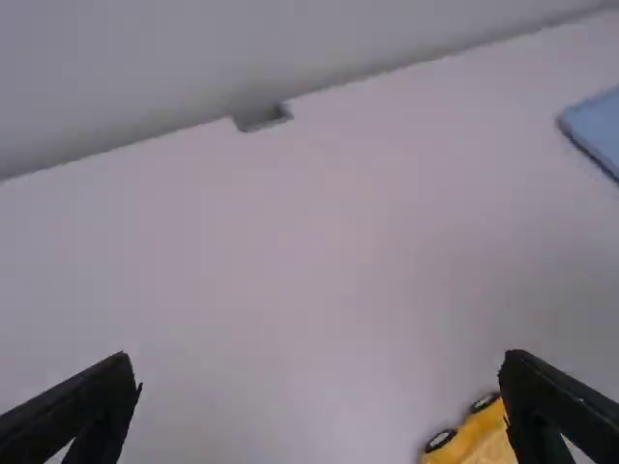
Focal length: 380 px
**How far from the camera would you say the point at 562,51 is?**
Close to 59.6 centimeters.

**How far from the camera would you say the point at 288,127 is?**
Close to 43.0 centimeters.

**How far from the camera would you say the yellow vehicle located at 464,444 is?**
Close to 26.2 centimeters.

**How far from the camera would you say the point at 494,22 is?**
Close to 57.2 centimeters.

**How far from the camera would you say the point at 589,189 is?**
Close to 44.8 centimeters.

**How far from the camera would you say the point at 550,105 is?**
Close to 52.0 centimeters.

